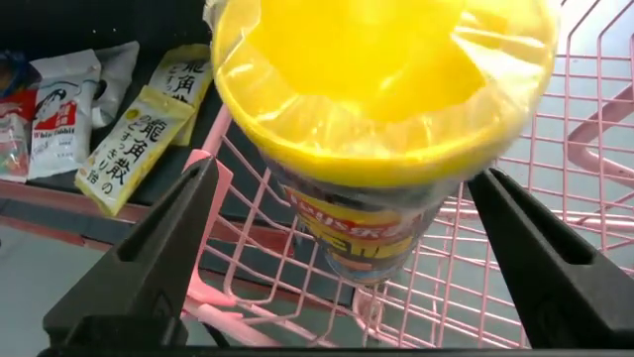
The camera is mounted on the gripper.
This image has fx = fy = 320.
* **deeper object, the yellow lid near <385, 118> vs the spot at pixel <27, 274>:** The spot at pixel <27, 274>
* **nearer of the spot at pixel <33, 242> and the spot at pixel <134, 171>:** The spot at pixel <134, 171>
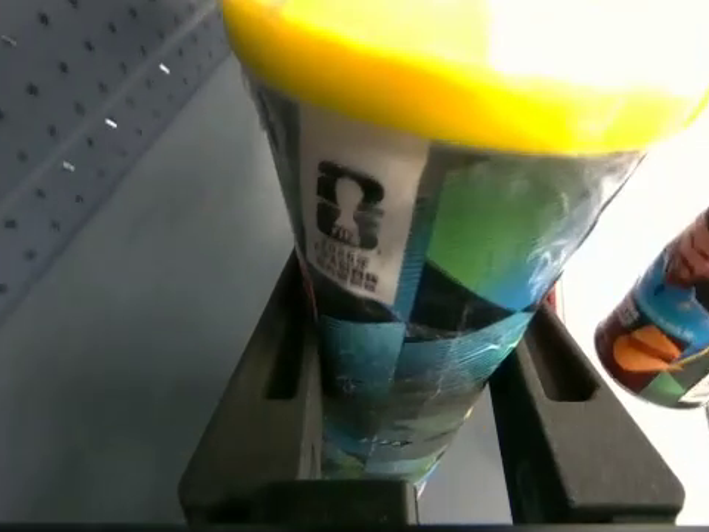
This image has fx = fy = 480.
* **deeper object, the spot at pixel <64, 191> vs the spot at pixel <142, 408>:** The spot at pixel <64, 191>
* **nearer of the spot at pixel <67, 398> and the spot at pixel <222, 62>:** The spot at pixel <67, 398>
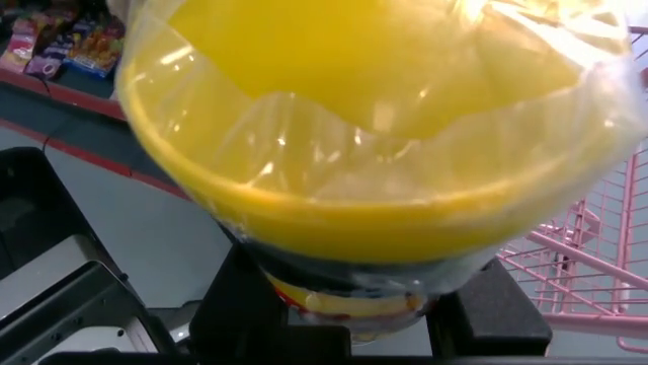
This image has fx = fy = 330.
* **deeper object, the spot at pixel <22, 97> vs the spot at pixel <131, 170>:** The spot at pixel <22, 97>
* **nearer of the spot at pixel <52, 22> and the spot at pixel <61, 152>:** The spot at pixel <52, 22>
